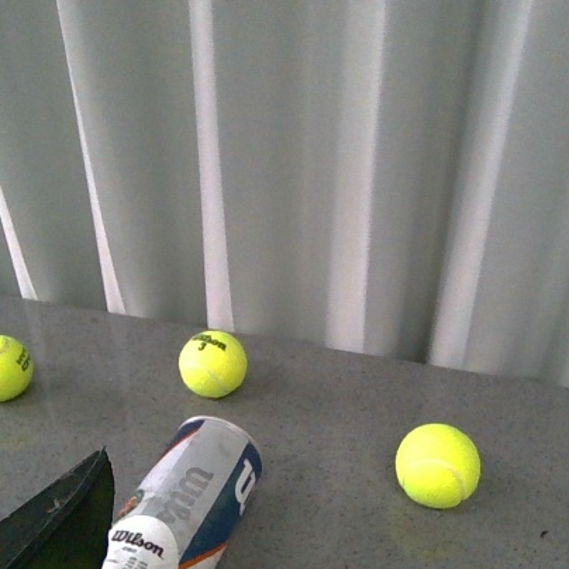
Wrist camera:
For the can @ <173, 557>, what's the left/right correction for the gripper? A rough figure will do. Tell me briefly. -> 3 inches to the left, approximately.
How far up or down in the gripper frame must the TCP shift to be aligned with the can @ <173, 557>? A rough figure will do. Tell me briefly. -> Shift 8 inches down to line up.
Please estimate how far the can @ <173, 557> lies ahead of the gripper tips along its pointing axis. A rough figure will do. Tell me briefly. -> About 6 inches.
